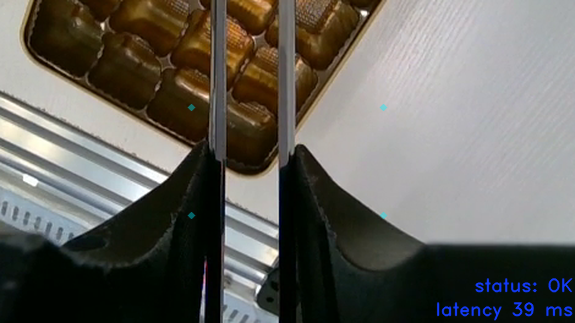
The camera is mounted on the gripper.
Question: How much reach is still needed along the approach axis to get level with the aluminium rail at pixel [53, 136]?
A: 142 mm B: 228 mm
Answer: A

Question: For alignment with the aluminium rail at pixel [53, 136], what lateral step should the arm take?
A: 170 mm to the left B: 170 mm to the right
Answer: A

